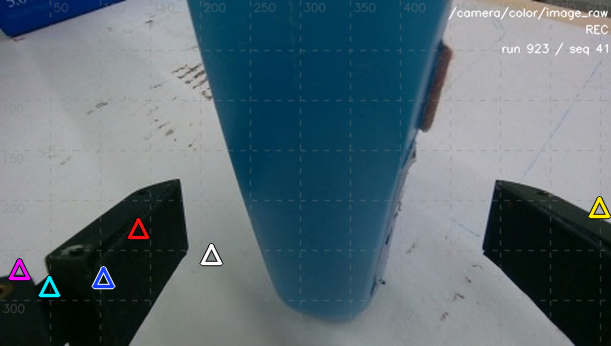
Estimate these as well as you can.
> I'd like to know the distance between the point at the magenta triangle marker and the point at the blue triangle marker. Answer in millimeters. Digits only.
148
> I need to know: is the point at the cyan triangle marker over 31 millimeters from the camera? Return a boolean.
True
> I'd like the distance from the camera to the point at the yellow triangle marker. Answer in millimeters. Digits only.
159
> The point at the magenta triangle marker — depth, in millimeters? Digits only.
157
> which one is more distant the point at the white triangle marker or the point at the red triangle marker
point at the white triangle marker
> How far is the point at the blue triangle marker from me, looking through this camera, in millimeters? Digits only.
58
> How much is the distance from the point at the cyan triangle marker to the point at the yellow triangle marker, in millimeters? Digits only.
222
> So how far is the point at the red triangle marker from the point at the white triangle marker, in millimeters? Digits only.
92
